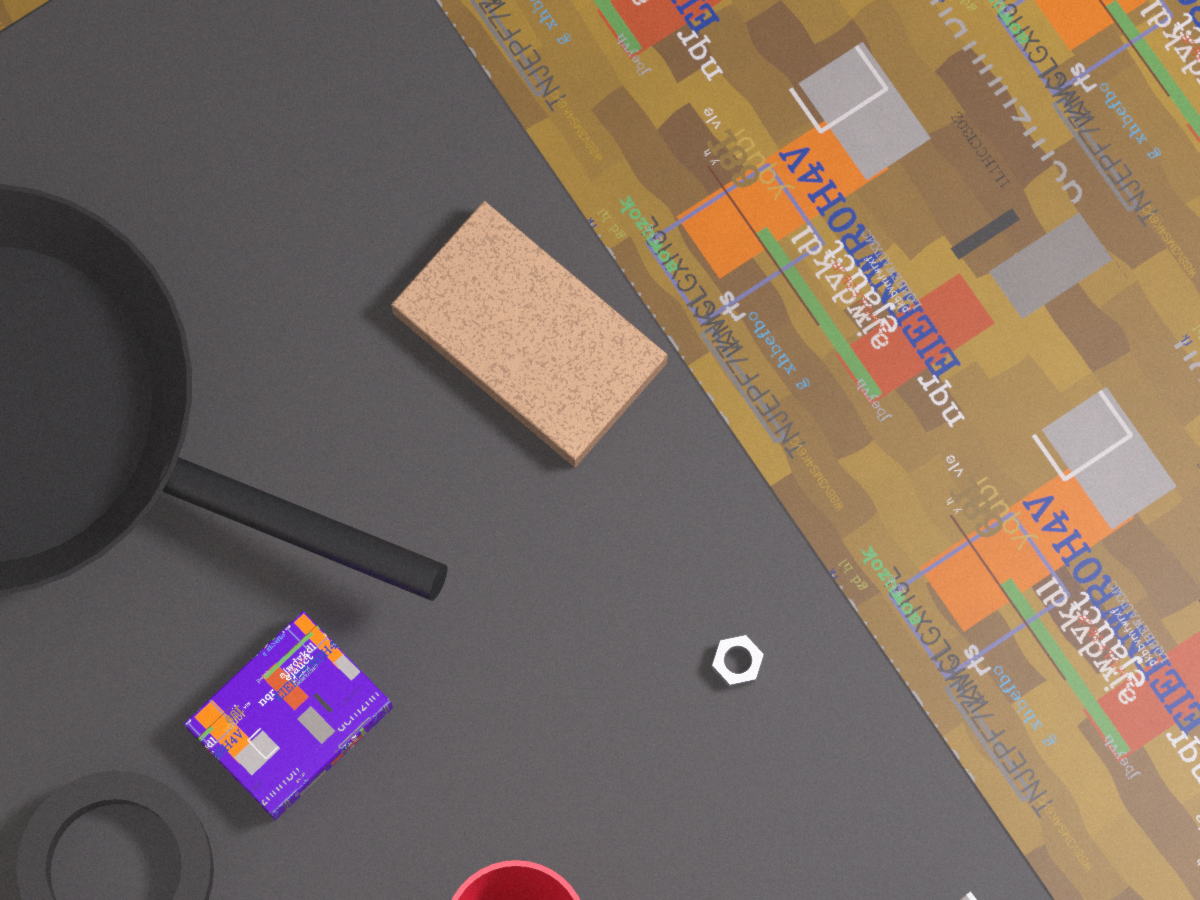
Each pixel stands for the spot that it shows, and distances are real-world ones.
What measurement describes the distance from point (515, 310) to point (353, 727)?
0.258 metres

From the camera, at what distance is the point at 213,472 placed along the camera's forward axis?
2347mm

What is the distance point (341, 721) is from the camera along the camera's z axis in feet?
7.669

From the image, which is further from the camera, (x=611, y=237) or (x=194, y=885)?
(x=611, y=237)

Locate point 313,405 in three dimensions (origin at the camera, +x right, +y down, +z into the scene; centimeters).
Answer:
(-16.6, -2.6, 240.0)

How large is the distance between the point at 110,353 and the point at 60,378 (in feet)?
0.105

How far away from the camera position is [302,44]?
8.012 ft

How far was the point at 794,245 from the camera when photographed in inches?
120.77

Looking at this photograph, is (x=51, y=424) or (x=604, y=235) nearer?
(x=51, y=424)

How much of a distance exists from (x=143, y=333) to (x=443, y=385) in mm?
176

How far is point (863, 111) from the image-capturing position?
308.8cm

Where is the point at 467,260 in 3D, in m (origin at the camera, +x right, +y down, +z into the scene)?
(-0.076, -0.109, 2.392)

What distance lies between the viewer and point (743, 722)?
236.6cm

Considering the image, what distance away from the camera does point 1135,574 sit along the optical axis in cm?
302.2

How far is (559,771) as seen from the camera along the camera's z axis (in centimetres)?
236.0

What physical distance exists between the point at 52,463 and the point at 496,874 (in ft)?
1.184

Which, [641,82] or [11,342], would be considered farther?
[641,82]
